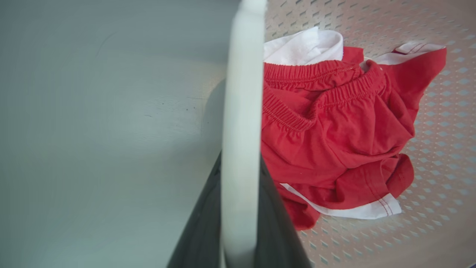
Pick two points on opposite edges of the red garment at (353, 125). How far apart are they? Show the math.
Actual size ≈ 17.7 cm
Edge pixels: (352, 208), (354, 48)
Apparent size = sqrt((354 - 352)^2 + (208 - 48)^2) = 160 px
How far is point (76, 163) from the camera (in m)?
0.180
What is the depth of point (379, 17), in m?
0.151
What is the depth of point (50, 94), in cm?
16.6
